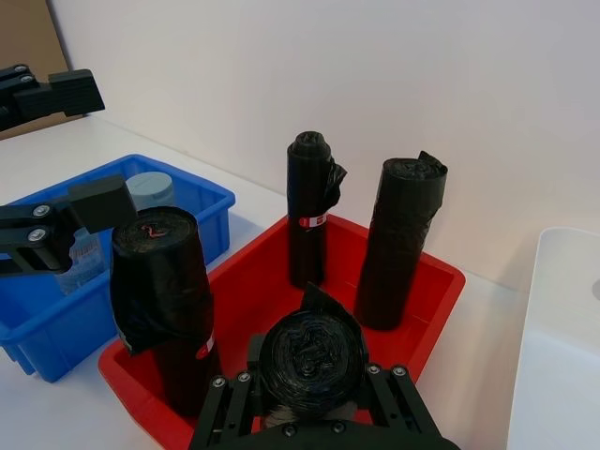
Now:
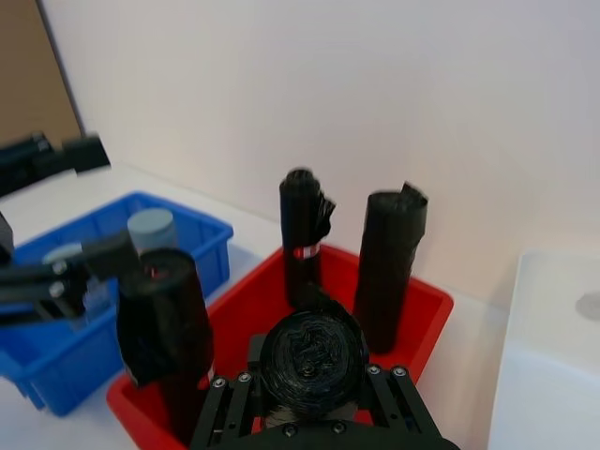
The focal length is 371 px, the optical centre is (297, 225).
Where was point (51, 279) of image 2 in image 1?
[30, 224]
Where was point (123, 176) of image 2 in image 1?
[120, 139]
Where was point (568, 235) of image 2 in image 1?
[591, 214]
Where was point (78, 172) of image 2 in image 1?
[67, 114]
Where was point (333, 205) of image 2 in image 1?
[343, 173]
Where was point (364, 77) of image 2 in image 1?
[382, 36]
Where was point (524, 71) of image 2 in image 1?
[562, 31]
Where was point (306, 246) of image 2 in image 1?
[312, 216]
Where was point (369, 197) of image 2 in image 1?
[385, 163]
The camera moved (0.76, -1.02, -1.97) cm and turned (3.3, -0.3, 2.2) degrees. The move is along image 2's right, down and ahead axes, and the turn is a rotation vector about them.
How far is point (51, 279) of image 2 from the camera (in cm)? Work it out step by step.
Match in image 1: (30, 224)
Lens distortion: small
Without the rotation = (30, 224) rotated by (-3.3, 0.3, -2.2) degrees = (33, 256)
Parallax in y = 256 - 279 = -23 px
Pixels from centre = 256 - 225 = 31 px
Depth = (focal length * move down - pixels from centre * move ahead) / parallax = (371 * (-1.02) - 31 * (-1.97)) / (-23) = (-378.42 - (-61.07)) / (-23) = -317.35 / (-23) = 13.8 cm
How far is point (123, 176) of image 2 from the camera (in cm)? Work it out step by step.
Match in image 1: (120, 139)
Lens distortion: small
Without the rotation = (120, 139) rotated by (-3.3, 0.3, -2.2) degrees = (122, 168)
Parallax in y = 168 - 176 = -8 px, too small to triangulate
Depth by eye ~ 70.0 cm
